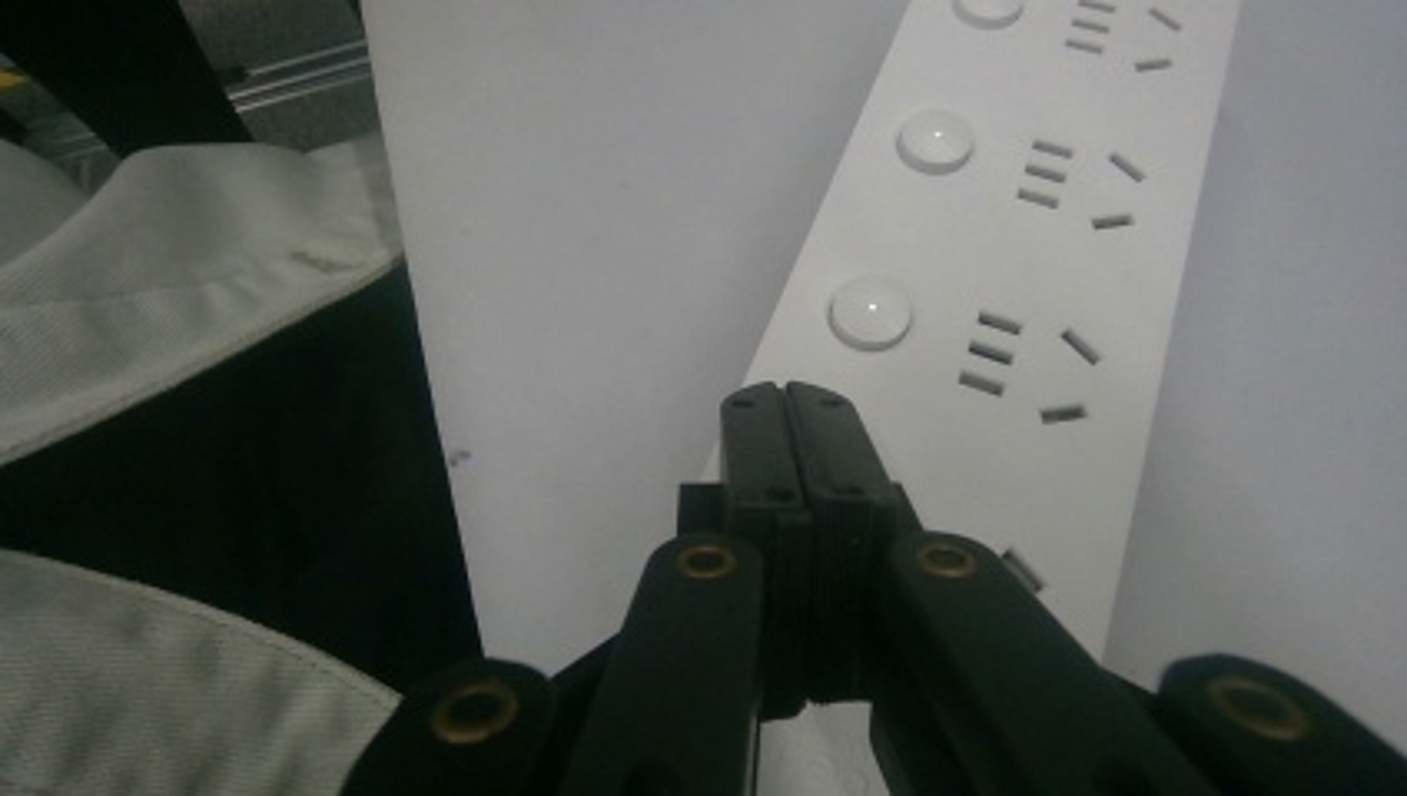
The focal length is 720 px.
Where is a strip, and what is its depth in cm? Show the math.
Pixel: (997, 250)
Endpoints: (801, 249), (1168, 327)
Size in the image = √((1168 - 801)² + (327 - 249)²) = 375 px
Actual size ≈ 6.8 cm
Depth = focal length · actual size / size in the image = 720 · 6.8 / 375 = 13.1 cm
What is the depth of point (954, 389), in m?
0.127
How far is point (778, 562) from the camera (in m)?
0.075
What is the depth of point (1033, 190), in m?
0.142
